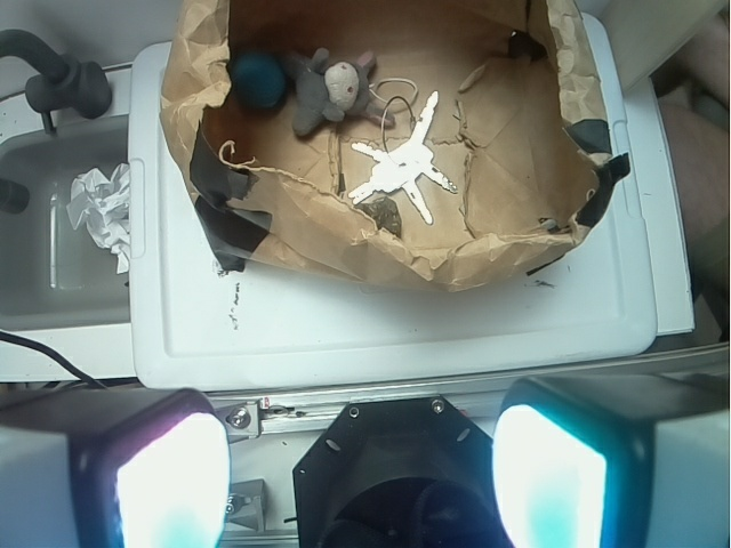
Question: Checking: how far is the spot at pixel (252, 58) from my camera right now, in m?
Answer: 0.272 m

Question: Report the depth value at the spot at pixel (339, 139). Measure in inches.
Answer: 11.9 in

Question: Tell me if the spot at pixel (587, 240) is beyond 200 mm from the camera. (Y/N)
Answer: Y

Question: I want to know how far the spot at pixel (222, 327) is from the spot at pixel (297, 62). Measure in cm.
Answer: 21.0 cm

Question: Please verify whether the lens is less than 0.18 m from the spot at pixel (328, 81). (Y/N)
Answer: N

